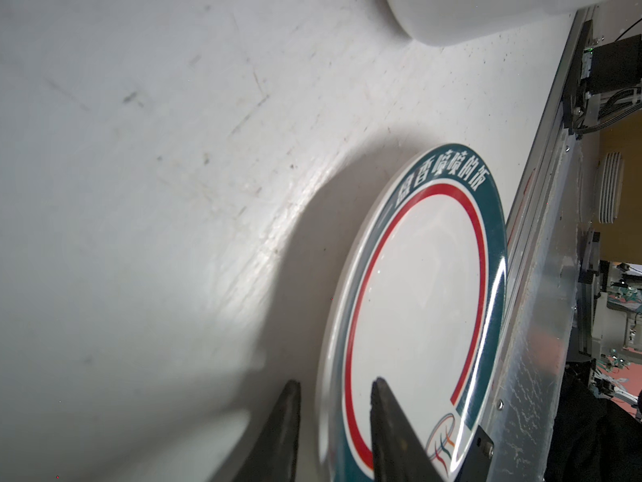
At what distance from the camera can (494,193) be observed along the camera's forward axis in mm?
162

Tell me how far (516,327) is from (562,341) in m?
0.417

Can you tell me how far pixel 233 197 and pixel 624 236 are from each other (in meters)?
1.289

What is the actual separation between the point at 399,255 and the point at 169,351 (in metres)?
0.091

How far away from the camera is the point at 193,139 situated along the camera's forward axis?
6.5 cm

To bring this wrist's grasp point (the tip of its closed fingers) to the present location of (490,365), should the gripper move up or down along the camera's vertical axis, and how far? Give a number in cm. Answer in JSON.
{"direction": "down", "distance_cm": 4.4}

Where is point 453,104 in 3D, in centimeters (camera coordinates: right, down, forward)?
(7.7, -7.4, 15.1)

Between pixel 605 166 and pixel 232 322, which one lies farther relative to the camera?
pixel 605 166

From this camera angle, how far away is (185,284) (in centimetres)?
7.0

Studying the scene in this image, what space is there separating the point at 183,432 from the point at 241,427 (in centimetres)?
1.8

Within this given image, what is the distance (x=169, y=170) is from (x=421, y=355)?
0.478 feet

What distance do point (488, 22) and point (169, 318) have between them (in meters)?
0.130

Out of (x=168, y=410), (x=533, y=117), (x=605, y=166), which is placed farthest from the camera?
(x=605, y=166)

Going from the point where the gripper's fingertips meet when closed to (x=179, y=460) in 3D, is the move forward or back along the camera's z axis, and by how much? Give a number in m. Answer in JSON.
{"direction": "back", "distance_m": 0.018}

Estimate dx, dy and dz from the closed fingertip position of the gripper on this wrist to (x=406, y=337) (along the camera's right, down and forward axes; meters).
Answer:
(0.039, -0.003, 0.041)

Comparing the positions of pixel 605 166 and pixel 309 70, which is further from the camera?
pixel 605 166

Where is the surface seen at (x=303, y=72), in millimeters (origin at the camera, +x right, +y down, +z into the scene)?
(-5, -48, 82)

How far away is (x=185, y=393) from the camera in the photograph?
76 mm

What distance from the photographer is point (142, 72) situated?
0.189 feet

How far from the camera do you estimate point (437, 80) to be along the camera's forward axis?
0.444 feet

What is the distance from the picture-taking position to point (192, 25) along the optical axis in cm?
6.2

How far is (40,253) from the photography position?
0.053 meters

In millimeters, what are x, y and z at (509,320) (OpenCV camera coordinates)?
(203, 80, 283)

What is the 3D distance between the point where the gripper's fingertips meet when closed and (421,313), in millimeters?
71

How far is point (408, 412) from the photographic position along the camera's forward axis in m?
0.146

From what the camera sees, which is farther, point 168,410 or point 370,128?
point 370,128

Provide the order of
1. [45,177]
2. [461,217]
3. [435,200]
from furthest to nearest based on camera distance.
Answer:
[461,217] > [435,200] > [45,177]
